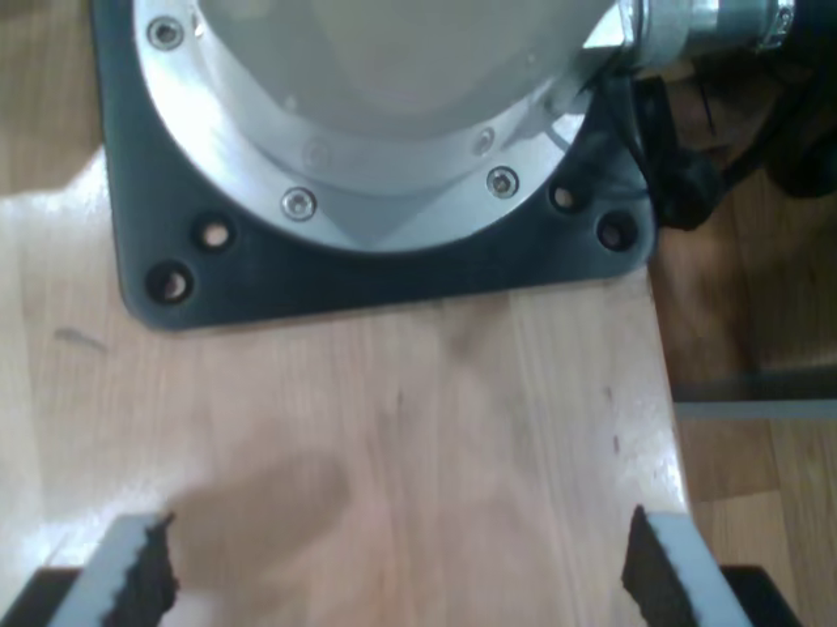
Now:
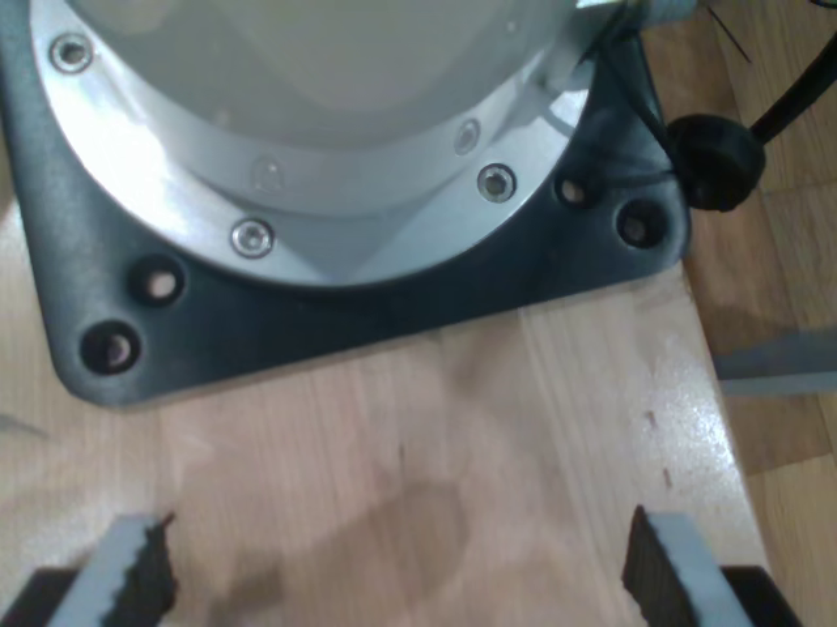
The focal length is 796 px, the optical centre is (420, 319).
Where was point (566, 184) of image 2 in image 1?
[559, 191]
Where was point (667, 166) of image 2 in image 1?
[643, 186]
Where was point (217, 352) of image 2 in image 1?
[257, 296]
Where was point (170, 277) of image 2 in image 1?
[224, 230]
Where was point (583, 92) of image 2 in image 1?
[581, 116]
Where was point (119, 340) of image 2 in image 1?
[176, 277]
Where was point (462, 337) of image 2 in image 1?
[459, 309]
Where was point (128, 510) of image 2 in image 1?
[168, 419]
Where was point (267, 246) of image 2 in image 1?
[310, 212]
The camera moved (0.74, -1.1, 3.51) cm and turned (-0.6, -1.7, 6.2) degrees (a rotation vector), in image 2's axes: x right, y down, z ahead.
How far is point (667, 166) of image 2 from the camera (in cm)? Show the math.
In image 1: (643, 186)
Lens distortion: small
Without the rotation = (643, 186) rotated by (0.6, 1.7, -6.2) degrees = (653, 151)
Parallax in y = 151 − 166 = -15 px
Pixels from centre = 151 − 319 = -168 px
Depth = (focal length × move down − pixels from centre × move ahead) / parallax = (796 × (-1.1) − (-168) × 3.51) / (-15) = (-875.6 − (-589.68)) / (-15) = -285.92 / (-15) = 19.1 cm
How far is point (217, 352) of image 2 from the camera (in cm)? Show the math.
In image 1: (257, 296)
Lens distortion: small
Without the rotation = (257, 296) rotated by (0.6, 1.7, -6.2) degrees = (279, 304)
Parallax in x = 279 − 217 = 62 px
Pixels from centre = 279 − 420 = -141 px
Depth = (focal length × move right − pixels from centre × move ahead) / parallax = (796 × 0.74 − (-141) × 3.51) / 62 = (589.04 − (-494.91)) / 62 = 1083.95 / 62 = 17.5 cm
